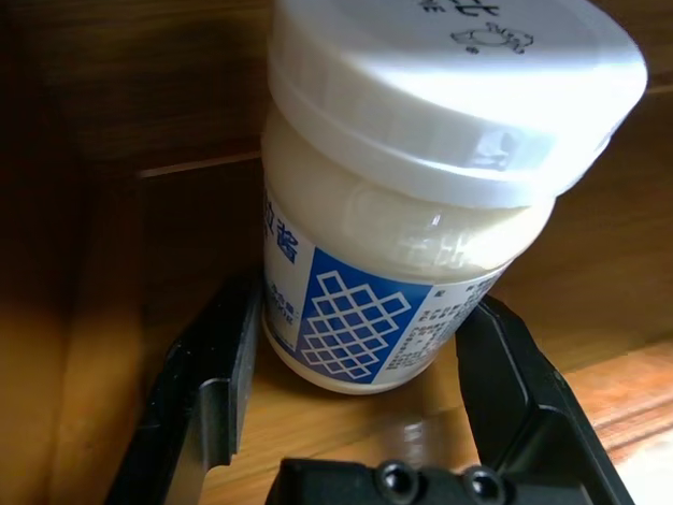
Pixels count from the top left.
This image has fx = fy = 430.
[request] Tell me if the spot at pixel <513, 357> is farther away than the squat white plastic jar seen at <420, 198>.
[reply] Yes.
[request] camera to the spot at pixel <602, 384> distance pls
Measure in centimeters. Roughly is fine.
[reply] 13cm.
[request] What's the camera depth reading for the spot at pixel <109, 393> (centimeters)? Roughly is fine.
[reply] 11cm.
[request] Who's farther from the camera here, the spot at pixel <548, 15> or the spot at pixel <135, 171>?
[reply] The spot at pixel <135, 171>.
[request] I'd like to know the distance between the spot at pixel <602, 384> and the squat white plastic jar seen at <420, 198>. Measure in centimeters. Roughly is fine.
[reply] 11cm.
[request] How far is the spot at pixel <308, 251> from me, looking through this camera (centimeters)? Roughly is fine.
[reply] 7cm.
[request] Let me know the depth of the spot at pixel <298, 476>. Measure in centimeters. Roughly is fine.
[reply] 6cm.
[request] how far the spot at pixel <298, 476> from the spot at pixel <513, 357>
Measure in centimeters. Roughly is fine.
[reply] 5cm.
